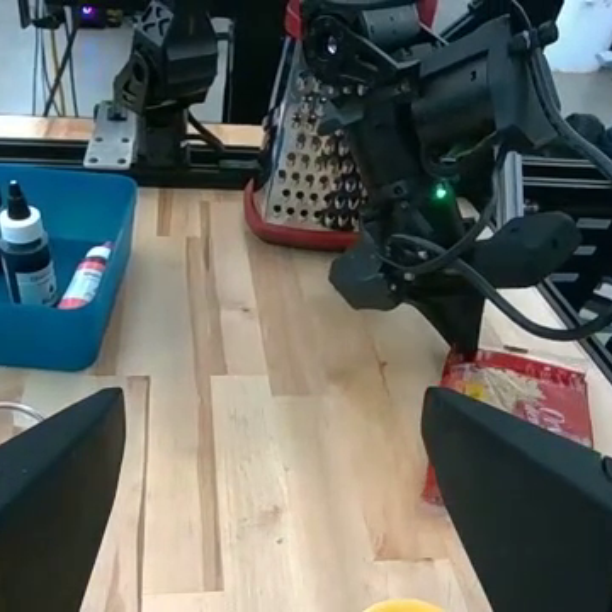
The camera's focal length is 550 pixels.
gripper approach distance the blue tray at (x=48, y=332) (cm): 24.2
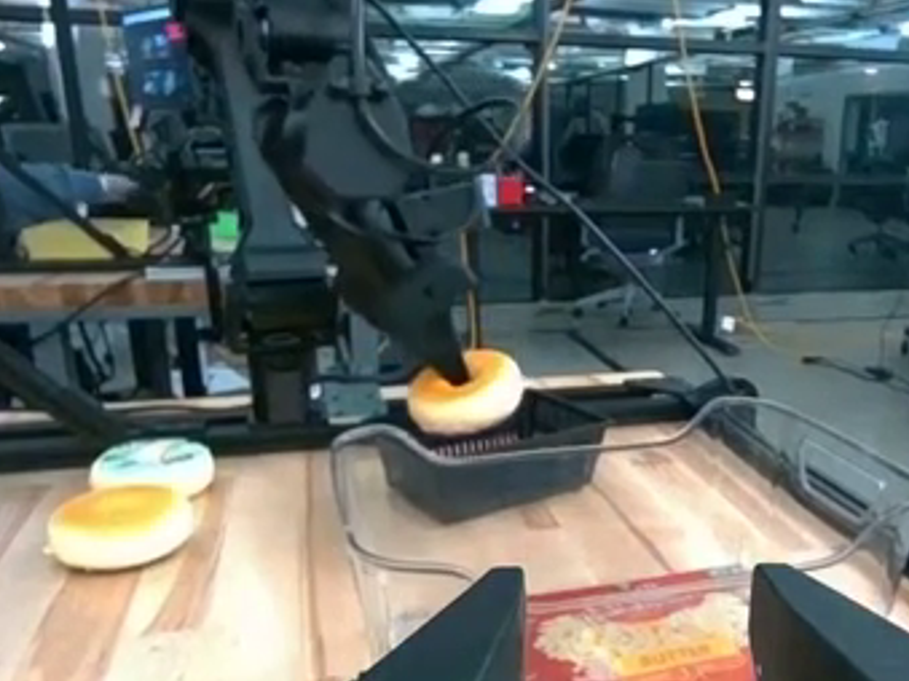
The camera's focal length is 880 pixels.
gripper approach distance the red snack packet at (x=636, y=644) (cm): 26.0
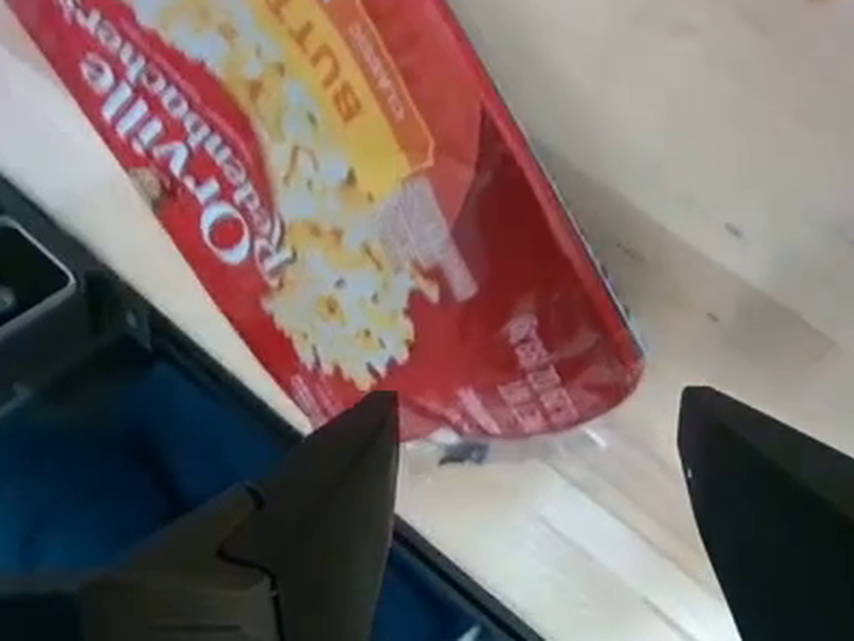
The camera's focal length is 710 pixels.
gripper approach distance the popcorn bag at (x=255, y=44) (cm): 2.7
